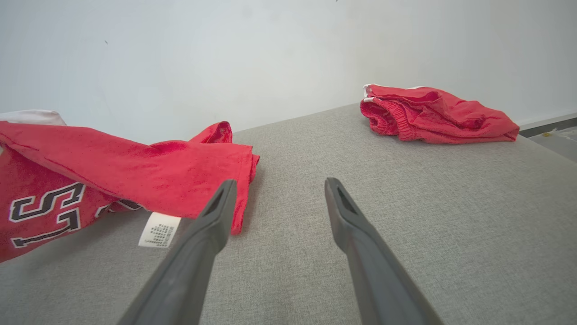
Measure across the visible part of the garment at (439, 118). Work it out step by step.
True size ≈ 6.2 cm
Endpoints: (437, 143), (442, 90)
Apparent size = √((442 − 437)² + (143 − 90)²) = 53 px
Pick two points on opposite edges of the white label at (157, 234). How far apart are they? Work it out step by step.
True size ≈ 3.1 cm
Endpoints: (153, 247), (165, 215)
Apparent size = √((165 − 153)² + (247 − 215)²) = 34 px
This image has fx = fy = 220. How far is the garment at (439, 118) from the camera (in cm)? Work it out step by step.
Distance = focal length × true size ÷ apparent size = 220 × 6.2 ÷ 53 = 25.7 cm
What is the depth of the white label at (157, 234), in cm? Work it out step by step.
Distance = focal length × true size ÷ apparent size = 220 × 3.1 ÷ 34 = 20.1 cm
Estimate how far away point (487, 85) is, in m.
0.65
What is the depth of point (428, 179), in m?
0.23
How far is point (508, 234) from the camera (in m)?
0.18
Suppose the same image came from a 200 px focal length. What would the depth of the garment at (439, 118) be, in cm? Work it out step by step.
Distance = focal length × true size ÷ apparent size = 200 × 6.2 ÷ 53 = 23.4 cm
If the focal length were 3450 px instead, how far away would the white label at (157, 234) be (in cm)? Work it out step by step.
Distance = focal length × true size ÷ apparent size = 3450 × 3.1 ÷ 34 = 314.6 cm
